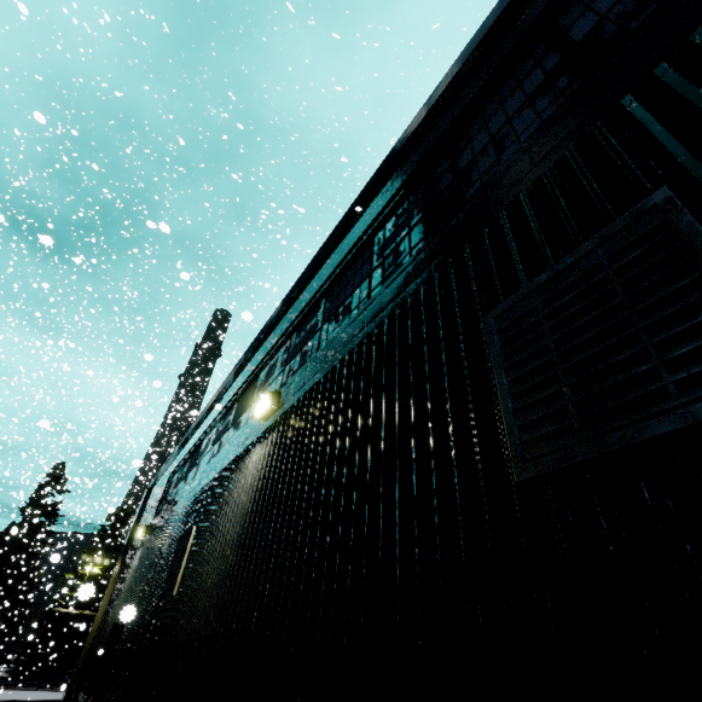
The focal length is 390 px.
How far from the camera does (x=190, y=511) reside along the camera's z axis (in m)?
7.47

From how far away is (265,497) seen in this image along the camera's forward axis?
14.2 feet

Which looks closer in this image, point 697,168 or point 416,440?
point 697,168

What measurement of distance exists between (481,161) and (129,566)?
1432 centimetres

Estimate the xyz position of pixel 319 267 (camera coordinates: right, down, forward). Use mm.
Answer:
(-514, -1353, 6335)

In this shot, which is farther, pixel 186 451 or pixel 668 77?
pixel 186 451

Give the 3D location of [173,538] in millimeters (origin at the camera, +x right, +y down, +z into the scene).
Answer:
(-3606, 3807, 7849)

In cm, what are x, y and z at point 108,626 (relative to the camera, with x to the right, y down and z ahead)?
(-676, 767, 1075)

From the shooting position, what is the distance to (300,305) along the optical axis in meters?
6.55

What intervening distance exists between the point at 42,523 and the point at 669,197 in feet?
189

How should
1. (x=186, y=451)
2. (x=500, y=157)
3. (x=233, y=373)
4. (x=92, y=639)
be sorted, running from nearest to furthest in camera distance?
(x=500, y=157) < (x=233, y=373) < (x=186, y=451) < (x=92, y=639)

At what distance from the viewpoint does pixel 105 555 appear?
41.2 meters

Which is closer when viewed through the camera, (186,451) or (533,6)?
(533,6)

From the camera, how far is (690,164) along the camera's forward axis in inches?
63.3

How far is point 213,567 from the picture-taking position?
16.1 ft

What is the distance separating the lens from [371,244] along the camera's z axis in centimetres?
513

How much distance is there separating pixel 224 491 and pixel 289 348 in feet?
8.07

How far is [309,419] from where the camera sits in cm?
410

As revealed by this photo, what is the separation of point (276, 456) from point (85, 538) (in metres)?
56.5

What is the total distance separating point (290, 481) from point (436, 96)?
14.8 ft

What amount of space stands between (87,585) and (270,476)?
1.99m

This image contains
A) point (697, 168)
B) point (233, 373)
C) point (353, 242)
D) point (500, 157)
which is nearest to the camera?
point (697, 168)

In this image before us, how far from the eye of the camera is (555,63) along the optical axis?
3088 millimetres
